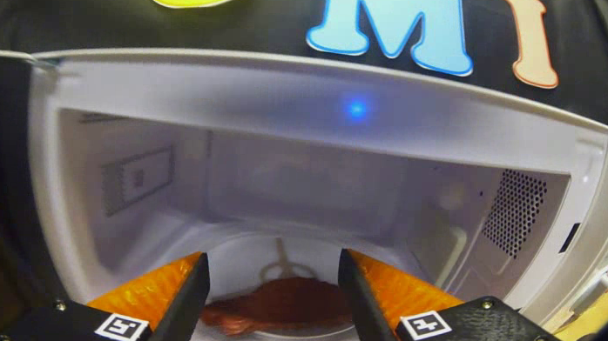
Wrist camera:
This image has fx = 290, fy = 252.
What's the depth to pixel (x=86, y=12) in cm?
It's roughly 43.3 centimeters from the lens.

the depth at pixel (x=287, y=10) in cm?
Maybe 44.6 centimeters.

What's the distance to pixel (x=442, y=49) from the camera position in cm?
45.5 centimeters from the camera.

i need the depth for pixel (x=94, y=10)
Answer in cm.
Pixel (x=94, y=10) sits about 43.4 centimeters away.

what is distance of pixel (x=314, y=0) to the camera
Answer in cm.
44.0 centimeters, roughly.

Could you check if pixel (x=489, y=4) is closer to the camera than 30 centimeters? True or false?
False

Please tell me the depth of pixel (x=130, y=37) as seen from the camera. Answer in cm.
I'd estimate 45.5 centimeters.

I'd like to know the distance between pixel (x=94, y=10) and pixel (x=86, y=12). Answer in cm.
Looks like 2.8 centimeters.

